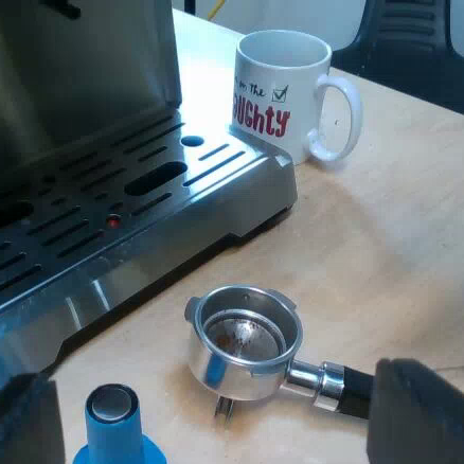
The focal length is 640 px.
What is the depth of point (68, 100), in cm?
47.0
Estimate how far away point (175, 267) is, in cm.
43.6
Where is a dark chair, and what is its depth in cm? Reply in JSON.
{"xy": [429, 42], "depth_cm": 113.4}
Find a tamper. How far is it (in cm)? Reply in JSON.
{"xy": [116, 445], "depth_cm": 29.7}
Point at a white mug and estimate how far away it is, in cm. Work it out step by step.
Position in the image: (286, 93)
Endpoints: (233, 93), (360, 102)
Apparent size = √((360 - 233)² + (102 - 93)²) = 127 px
Actual size ≈ 10.9 cm
Distance from the camera = focal length × actual size / apparent size = 640 × 10.9 / 127 = 54.9 cm
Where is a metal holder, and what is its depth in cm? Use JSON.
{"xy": [246, 341], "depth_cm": 36.1}
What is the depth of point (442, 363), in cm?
41.4
